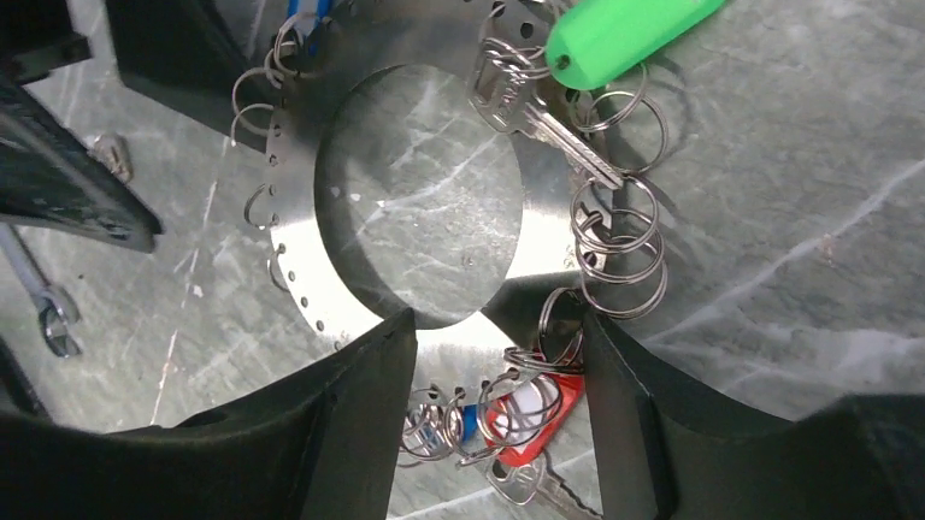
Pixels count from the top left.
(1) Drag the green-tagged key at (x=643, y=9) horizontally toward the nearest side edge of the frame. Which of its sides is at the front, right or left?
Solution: right
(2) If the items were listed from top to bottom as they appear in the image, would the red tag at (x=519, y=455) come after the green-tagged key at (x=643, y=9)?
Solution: yes
